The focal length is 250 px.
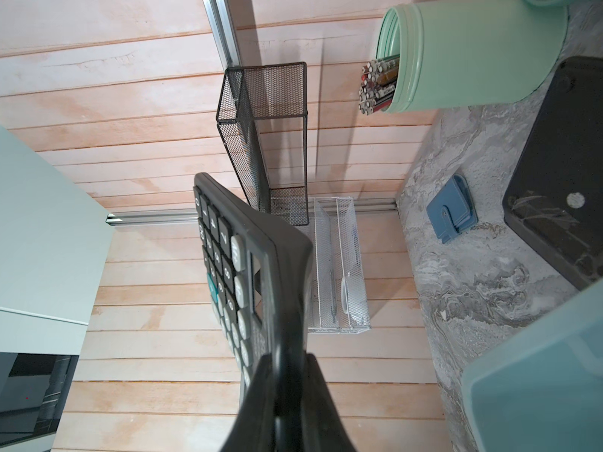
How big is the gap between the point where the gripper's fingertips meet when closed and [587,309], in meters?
0.129

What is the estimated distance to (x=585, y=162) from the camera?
204mm

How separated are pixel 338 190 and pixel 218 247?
25.93 inches

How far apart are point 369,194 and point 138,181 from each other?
69.9 centimetres

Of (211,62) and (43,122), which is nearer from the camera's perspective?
(211,62)

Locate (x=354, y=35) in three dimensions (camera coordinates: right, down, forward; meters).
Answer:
(0.086, -0.291, 0.414)

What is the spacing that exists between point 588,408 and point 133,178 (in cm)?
90.0

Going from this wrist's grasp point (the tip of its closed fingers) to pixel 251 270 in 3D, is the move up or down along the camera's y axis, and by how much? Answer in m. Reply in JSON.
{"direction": "up", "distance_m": 0.032}

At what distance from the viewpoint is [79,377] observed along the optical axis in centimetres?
66.7

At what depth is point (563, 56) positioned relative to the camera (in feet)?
0.858

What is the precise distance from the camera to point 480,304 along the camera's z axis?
1.334 feet

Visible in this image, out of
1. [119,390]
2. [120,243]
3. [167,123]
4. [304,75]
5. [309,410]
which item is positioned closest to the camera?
[309,410]

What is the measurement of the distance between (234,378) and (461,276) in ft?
1.842

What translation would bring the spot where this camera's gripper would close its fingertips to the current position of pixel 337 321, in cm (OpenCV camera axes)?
(9.4, 17.6, 55.5)

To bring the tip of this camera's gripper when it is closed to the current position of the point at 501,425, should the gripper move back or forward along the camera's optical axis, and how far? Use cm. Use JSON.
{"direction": "forward", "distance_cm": 9.0}

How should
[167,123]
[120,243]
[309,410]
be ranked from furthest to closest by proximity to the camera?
1. [120,243]
2. [167,123]
3. [309,410]

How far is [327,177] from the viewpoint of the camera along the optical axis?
0.725 meters

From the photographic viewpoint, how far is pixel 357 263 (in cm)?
64.6

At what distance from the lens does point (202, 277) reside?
2.522 ft

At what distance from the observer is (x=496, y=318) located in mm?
374

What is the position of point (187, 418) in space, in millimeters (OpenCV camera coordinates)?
(-278, 439, 609)

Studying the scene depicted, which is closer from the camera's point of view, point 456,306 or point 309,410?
point 309,410

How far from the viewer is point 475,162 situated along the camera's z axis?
0.400 metres

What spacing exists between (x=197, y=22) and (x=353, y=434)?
2.680ft

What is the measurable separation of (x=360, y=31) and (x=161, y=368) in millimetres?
841

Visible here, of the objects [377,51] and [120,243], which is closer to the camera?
[377,51]

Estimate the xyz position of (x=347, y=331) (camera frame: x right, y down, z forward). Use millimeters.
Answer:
(113, 245, 639)
